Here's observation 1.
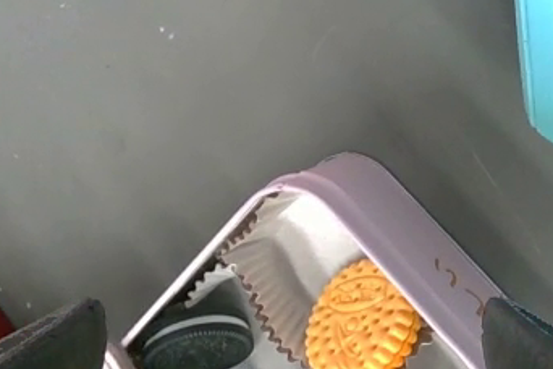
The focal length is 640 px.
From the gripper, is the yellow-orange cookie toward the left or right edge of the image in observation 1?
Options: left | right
right
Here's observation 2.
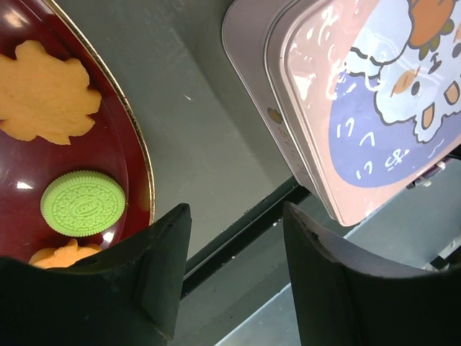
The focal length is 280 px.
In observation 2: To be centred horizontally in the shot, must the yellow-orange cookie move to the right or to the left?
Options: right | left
right
